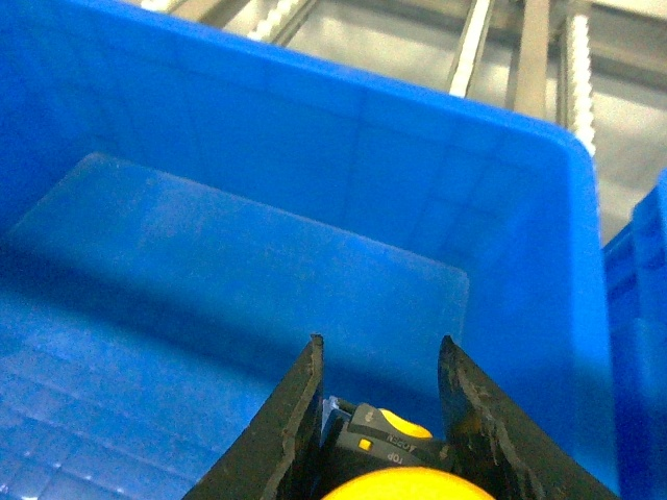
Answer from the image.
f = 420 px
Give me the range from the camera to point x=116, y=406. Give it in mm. It's 297 mm away.
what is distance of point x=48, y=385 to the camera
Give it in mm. Roughly 298 mm from the viewpoint.
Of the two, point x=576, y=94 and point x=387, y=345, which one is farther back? I think point x=576, y=94.
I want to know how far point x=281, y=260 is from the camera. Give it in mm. Around 373 mm.
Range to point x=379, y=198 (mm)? Depth: 338 mm.
